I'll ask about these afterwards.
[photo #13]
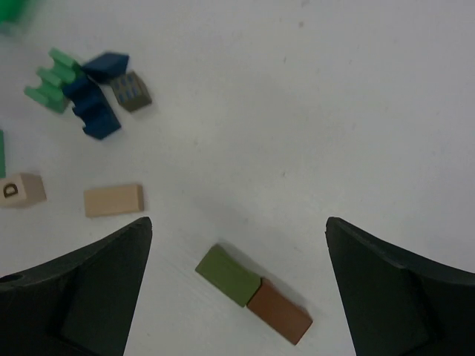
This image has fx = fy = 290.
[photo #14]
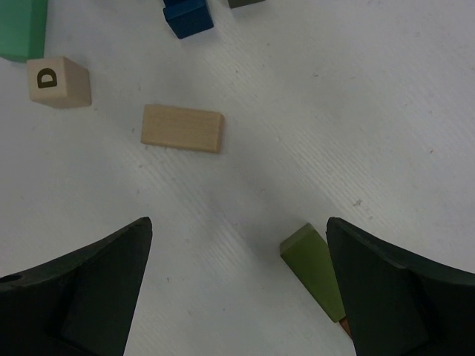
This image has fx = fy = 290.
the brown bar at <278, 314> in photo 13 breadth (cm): 3.0
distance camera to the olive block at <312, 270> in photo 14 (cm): 19.1
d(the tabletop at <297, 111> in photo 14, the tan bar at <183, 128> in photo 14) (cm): 8.5
